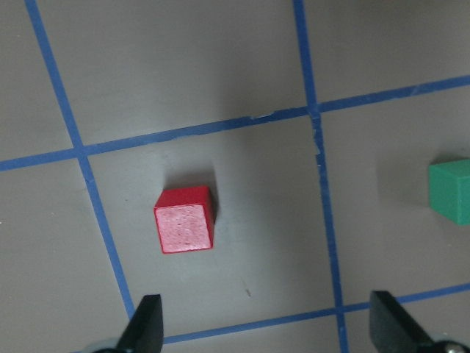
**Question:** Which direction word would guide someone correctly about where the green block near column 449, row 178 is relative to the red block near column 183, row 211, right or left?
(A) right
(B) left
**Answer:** (A)

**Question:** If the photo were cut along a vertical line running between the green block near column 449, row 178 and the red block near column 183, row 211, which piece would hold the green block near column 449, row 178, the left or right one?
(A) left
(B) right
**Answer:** (B)

